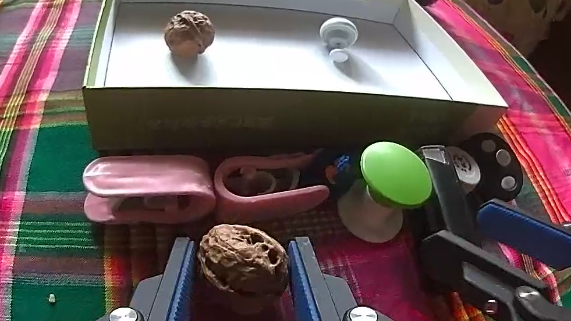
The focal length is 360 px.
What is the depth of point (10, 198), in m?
0.13
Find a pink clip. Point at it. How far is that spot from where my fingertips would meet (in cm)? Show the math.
Where the fingertips would meet: at (240, 249), depth ≈ 13.1 cm
Pink clip: at (130, 188), depth ≈ 11.6 cm
Ahead = object depth - fingertip depth = 11.6 - 13.1 = -1.5 cm
Right of the fingertips ≈ -3.7 cm
Down from the fingertips ≈ -2.4 cm
Straight-line distance = √(ahead² + right² + down²) = √((-1.5)² + (-3.7)² + (-2.4)²) = 4.7 cm
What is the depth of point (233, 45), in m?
0.22
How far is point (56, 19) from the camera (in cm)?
21.5
